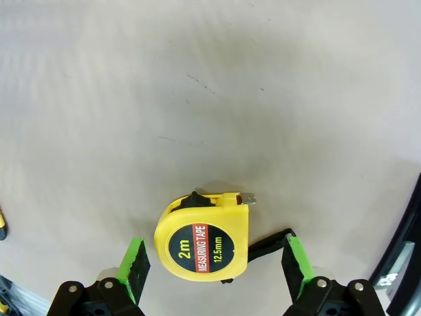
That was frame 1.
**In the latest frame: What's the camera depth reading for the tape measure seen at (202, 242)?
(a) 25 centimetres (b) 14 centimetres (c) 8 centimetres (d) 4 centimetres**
b

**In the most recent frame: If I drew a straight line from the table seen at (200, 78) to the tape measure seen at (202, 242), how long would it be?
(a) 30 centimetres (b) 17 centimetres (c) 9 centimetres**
c

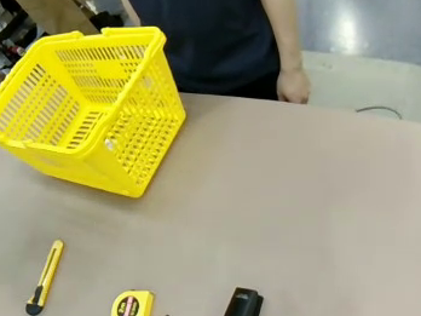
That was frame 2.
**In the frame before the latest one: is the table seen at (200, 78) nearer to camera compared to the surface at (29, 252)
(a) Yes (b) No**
a

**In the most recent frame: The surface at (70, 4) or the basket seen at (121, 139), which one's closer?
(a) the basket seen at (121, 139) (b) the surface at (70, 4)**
a

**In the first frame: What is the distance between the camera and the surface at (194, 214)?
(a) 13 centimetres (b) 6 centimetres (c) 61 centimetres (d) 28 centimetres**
a

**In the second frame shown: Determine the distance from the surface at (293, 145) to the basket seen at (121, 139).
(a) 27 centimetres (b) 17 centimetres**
a

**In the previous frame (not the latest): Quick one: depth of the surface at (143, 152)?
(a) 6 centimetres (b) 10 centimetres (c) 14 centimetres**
c

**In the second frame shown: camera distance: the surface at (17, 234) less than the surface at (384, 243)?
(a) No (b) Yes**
a

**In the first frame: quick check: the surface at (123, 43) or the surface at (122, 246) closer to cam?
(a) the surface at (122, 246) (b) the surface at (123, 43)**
b

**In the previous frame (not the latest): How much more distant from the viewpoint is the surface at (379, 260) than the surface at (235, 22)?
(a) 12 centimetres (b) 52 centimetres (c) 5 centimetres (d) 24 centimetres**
c

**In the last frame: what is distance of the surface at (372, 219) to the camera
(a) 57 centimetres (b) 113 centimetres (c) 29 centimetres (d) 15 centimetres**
a

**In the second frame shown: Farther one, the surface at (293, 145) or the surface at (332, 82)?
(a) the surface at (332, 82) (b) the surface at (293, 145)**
a

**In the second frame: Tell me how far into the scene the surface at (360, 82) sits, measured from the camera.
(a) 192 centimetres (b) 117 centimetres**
a

